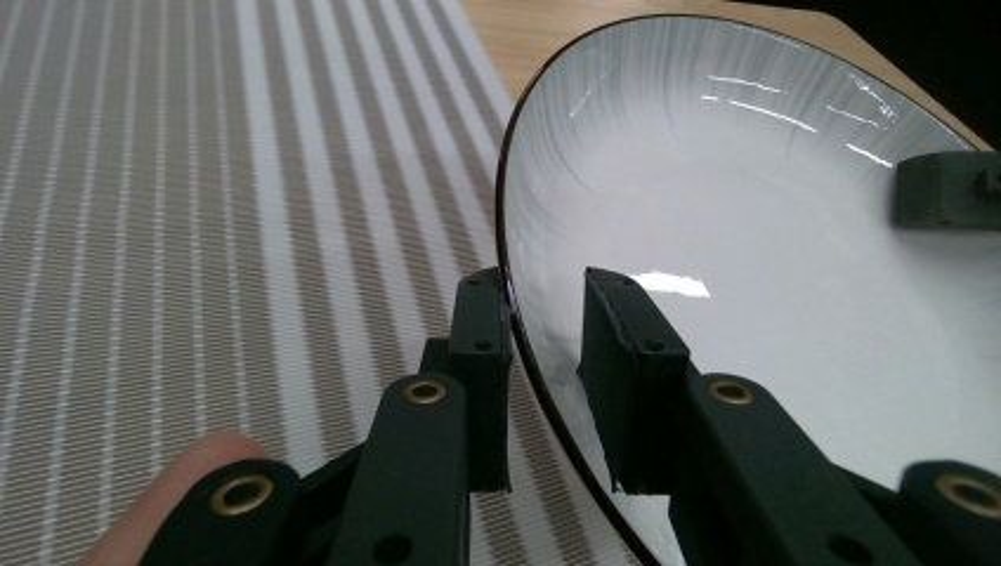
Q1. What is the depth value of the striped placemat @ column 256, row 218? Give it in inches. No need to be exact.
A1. about 9 inches

